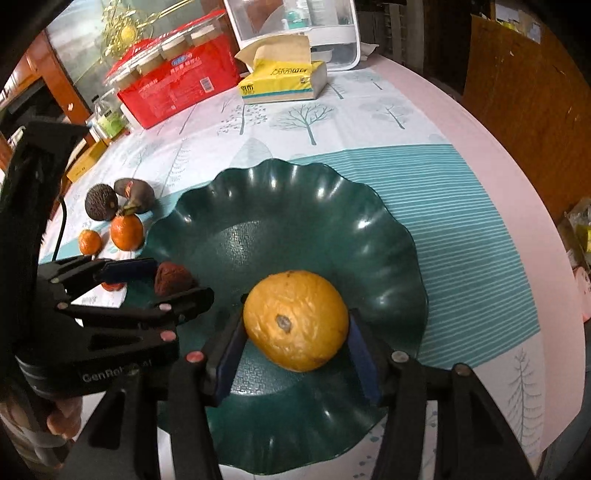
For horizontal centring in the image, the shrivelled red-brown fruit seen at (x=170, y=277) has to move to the right.
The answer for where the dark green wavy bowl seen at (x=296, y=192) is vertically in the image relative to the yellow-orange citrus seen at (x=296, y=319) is up.
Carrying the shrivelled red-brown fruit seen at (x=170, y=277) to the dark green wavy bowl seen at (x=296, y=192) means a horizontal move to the right in the frame.
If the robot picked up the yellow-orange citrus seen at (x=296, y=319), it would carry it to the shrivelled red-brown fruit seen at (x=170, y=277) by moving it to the left in the frame.
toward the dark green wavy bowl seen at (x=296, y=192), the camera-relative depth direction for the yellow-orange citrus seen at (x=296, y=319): farther
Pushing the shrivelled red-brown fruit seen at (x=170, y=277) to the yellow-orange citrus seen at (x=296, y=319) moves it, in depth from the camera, closer
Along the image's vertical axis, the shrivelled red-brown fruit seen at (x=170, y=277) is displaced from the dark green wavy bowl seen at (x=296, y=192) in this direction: down.
